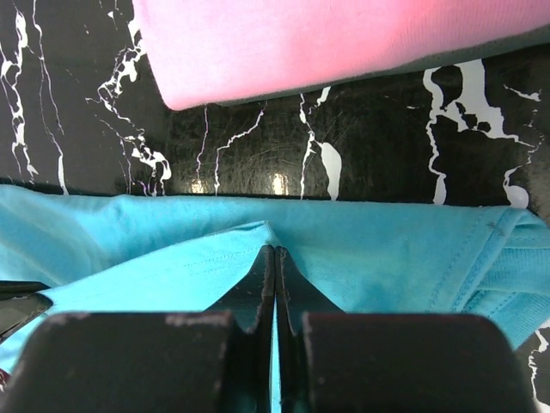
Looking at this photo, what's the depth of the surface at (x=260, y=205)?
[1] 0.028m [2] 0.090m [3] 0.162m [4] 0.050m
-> 3
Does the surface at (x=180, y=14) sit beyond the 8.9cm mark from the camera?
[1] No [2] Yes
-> 2
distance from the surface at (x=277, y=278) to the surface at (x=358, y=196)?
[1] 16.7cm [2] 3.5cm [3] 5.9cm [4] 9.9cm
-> 3
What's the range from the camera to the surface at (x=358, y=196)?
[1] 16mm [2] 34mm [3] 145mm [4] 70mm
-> 3
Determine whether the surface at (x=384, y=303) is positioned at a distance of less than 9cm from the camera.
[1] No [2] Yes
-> 1
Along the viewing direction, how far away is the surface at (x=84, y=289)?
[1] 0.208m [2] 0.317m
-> 1
